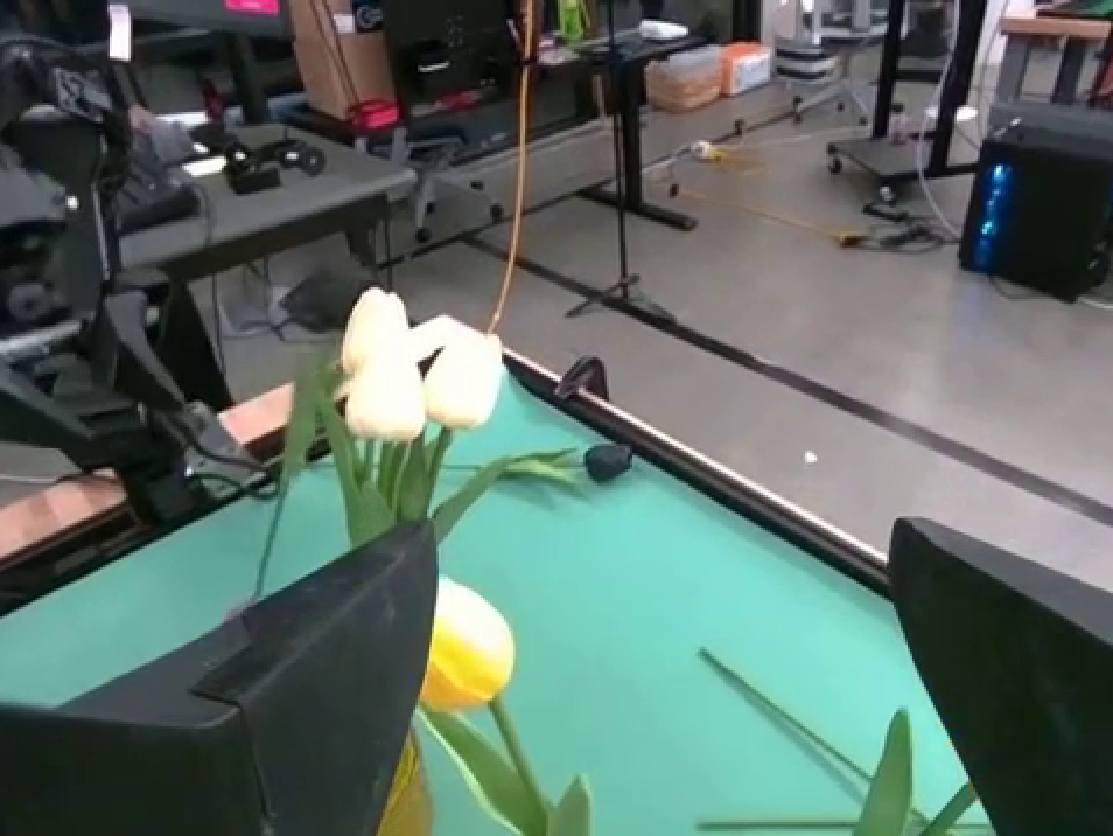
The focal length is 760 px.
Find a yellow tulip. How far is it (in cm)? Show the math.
Pixel: (472, 652)
Opposite edges: (462, 707), (480, 599)
Span in pixels = sqrt((480 - 462)^2 + (707 - 599)^2) = 109 px
Physical span ≈ 3.0 cm
Depth = focal length * physical span / span in pixels = 760 * 3.0 / 109 = 20.9 cm
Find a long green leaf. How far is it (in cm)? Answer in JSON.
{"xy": [498, 790], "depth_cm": 24.2}
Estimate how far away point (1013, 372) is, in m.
2.415
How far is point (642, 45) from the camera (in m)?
2.952
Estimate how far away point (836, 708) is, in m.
0.519
